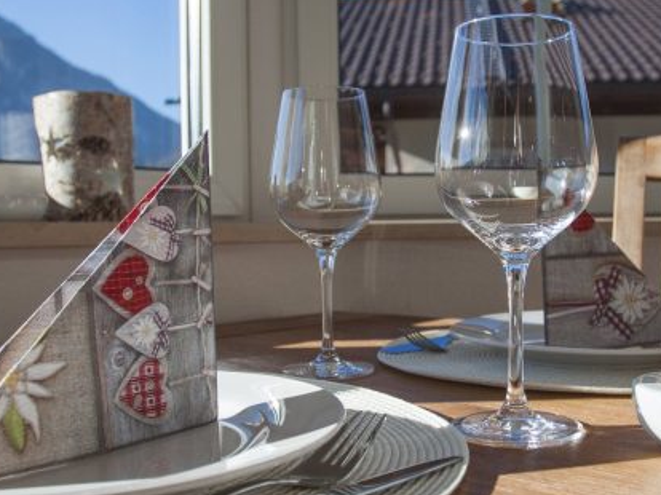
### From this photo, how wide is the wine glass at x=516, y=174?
9.5 cm

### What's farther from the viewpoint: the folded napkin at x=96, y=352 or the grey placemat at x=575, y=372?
The grey placemat

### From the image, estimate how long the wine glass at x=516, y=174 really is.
26.0 cm

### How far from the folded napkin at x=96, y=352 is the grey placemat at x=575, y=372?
43.7 cm

